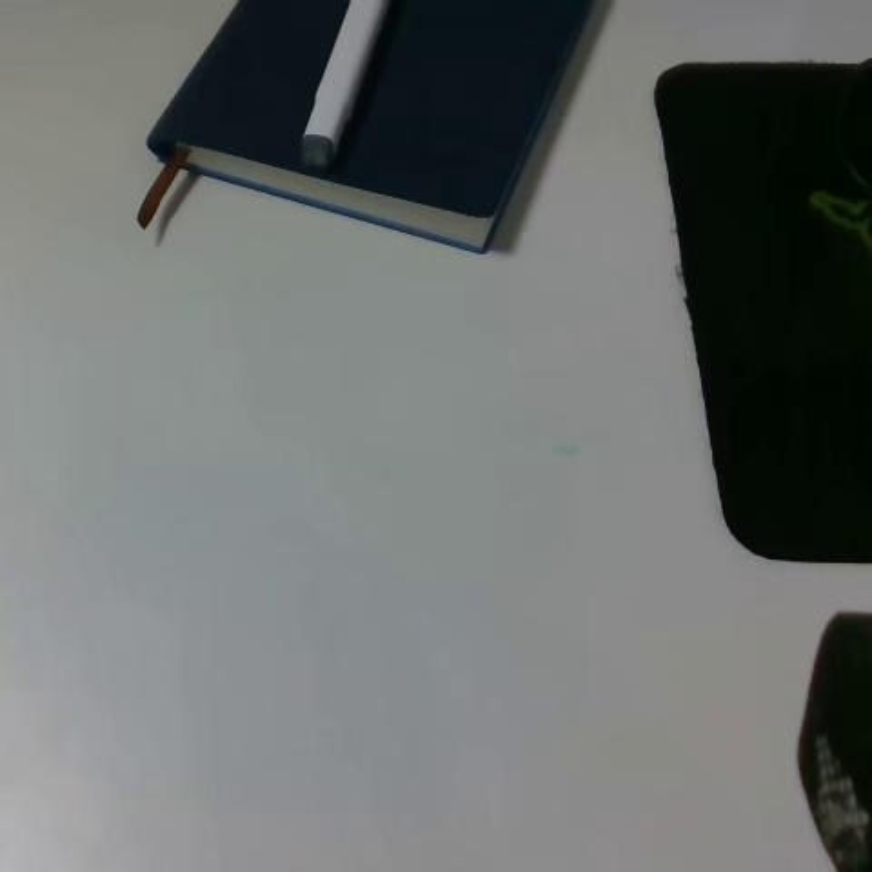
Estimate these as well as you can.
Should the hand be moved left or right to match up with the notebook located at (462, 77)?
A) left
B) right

B) right

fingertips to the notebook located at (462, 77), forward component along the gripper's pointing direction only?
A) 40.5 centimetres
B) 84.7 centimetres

A) 40.5 centimetres

